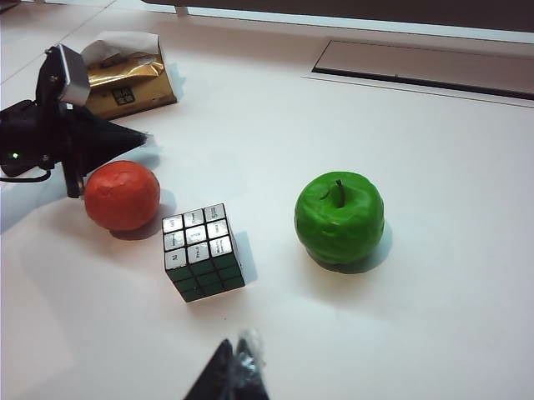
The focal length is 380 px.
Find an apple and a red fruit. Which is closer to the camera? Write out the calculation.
Apple: pixel (340, 206), depth ≈ 31.7 cm
Red fruit: pixel (121, 195), depth ≈ 36.2 cm
Compare the depths: 31.7 < 36.2
Answer: apple
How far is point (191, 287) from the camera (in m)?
0.330
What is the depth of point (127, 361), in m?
0.321
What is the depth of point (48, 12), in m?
0.841
